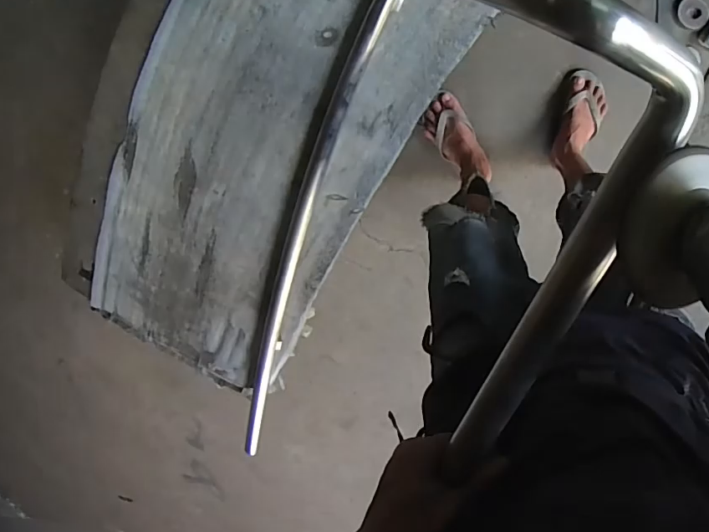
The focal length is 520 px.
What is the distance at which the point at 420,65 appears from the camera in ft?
1.87

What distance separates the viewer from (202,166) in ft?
2.29

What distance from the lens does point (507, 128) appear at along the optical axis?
1195mm

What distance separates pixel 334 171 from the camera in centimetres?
65.9

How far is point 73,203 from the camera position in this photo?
79.0 centimetres

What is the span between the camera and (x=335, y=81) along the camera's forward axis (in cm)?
59.4

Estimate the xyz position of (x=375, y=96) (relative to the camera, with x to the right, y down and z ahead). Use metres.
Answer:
(0.017, -0.203, 0.600)

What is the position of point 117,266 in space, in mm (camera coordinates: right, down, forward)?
(-414, -6, 817)

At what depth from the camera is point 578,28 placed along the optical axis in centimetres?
16.6

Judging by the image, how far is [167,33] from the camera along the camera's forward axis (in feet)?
2.02

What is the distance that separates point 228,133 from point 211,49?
4.57 inches

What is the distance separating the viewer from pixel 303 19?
0.57 meters

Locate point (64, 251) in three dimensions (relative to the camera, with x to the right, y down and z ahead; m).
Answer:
(-0.561, -0.037, 0.860)
